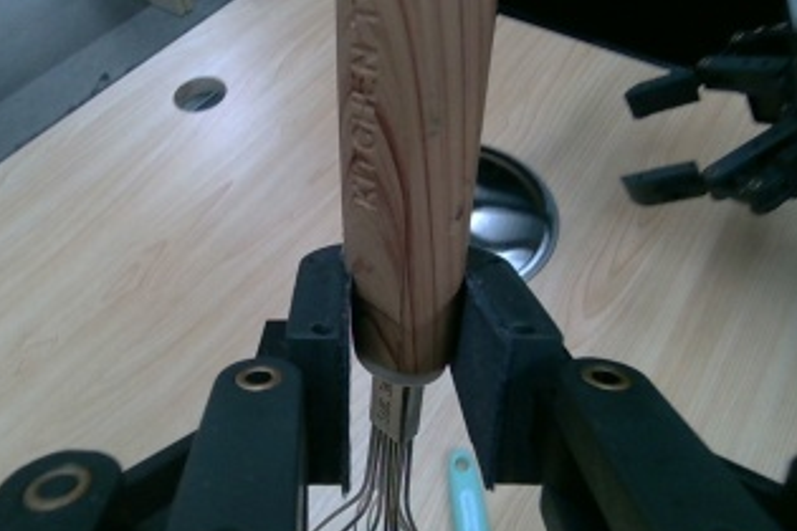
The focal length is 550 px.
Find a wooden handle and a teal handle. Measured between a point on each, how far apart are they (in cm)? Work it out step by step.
Wooden handle: at (416, 1), depth ≈ 6.9 cm
Teal handle: at (464, 479), depth ≈ 29.3 cm
Difference in the image plane ≈ 15.9 cm
Depth difference = 29.3 - 6.9 = 22.4 cm
Straight-line distance = sqrt(difference in the image plane^2 + depth difference^2) = sqrt(15.9^2 + 22.4^2) = 27.5 cm
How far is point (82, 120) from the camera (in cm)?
49.3
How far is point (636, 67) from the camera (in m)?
0.480
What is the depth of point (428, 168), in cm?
8.0
